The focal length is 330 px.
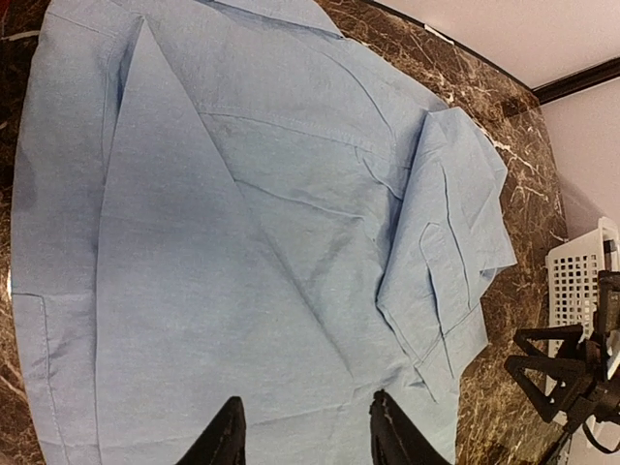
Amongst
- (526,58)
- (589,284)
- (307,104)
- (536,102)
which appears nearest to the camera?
(307,104)

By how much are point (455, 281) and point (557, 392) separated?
150mm

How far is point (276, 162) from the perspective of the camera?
21.2 centimetres

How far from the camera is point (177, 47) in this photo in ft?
0.59

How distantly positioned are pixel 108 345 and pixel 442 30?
1.729 ft

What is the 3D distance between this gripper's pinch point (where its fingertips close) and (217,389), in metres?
0.11

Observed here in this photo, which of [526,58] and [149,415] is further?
[526,58]

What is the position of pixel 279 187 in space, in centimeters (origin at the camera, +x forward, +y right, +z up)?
(21.3, -1.4, 3.0)

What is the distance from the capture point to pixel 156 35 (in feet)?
0.56

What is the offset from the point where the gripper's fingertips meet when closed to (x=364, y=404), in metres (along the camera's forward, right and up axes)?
(0.136, 0.046, -0.076)

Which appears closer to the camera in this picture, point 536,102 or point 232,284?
point 232,284

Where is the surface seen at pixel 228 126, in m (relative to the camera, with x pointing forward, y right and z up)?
(0.192, -0.045, 0.065)

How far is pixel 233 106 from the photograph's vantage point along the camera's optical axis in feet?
0.64

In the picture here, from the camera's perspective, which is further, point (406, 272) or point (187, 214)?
point (406, 272)

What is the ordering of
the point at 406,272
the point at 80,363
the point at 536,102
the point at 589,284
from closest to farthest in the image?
1. the point at 80,363
2. the point at 406,272
3. the point at 589,284
4. the point at 536,102

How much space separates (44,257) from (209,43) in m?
0.17

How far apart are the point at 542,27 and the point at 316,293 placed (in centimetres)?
53.4

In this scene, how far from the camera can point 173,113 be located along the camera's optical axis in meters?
0.16

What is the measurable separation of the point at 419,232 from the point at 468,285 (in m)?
0.08

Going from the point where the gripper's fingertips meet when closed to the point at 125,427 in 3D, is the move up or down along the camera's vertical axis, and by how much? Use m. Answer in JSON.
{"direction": "down", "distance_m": 0.057}

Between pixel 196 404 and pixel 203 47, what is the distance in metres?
0.22

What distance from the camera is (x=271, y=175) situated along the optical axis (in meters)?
0.21

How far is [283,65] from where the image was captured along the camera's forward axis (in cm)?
21.7

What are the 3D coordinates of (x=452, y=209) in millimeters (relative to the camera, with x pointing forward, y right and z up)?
(275, 135, 21)

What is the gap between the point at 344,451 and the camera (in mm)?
213

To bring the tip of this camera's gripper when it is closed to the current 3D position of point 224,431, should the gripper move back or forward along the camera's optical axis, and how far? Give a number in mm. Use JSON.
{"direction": "back", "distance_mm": 23}

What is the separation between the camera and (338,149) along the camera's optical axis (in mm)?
239
